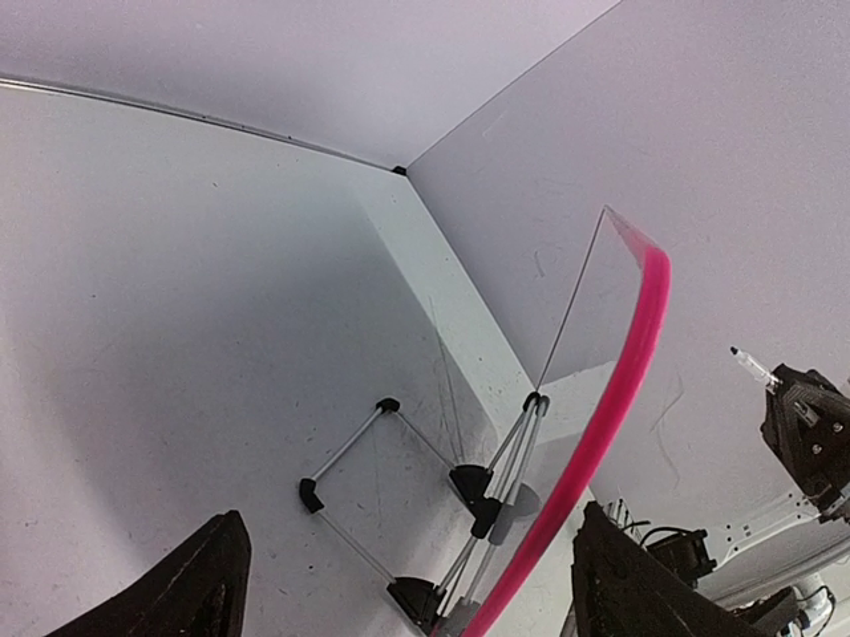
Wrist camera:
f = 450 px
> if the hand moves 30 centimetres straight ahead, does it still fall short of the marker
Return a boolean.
False
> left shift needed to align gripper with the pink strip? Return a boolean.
False
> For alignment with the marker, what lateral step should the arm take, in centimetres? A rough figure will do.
The left/right displacement of the marker relative to the tool tip is 21 centimetres right.
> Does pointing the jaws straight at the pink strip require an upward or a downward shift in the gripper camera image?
To line up on the pink strip, the camera view shows the gripper should go up.
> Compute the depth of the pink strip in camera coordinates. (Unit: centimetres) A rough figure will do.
From the lens, the pink strip is about 8 centimetres away.
